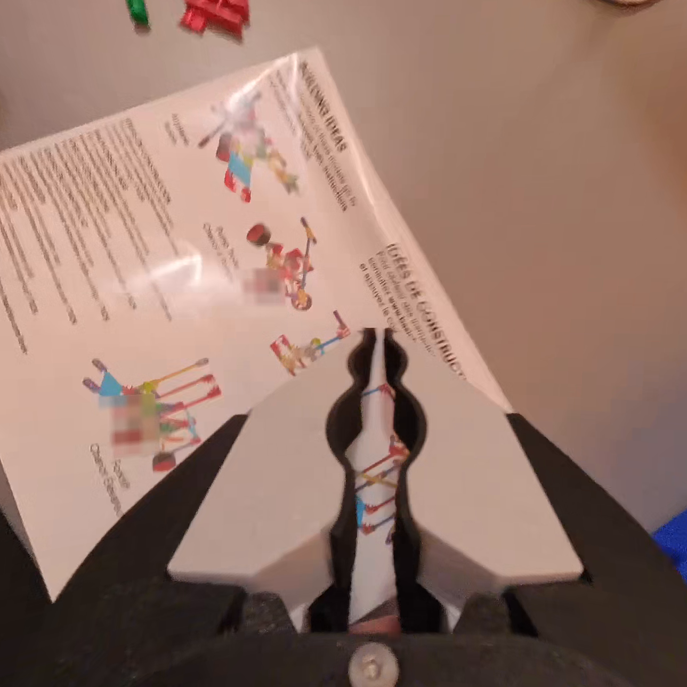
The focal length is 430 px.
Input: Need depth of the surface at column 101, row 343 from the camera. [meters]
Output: approx. 0.153 m
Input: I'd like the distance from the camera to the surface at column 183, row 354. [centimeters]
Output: approx. 15.5 cm
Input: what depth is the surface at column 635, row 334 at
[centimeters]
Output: approx. 17.4 cm
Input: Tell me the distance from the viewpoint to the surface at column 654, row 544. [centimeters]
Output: approx. 6.2 cm
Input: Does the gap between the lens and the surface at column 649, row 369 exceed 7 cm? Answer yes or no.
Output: yes
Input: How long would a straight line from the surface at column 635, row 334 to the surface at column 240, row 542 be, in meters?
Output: approx. 0.180 m
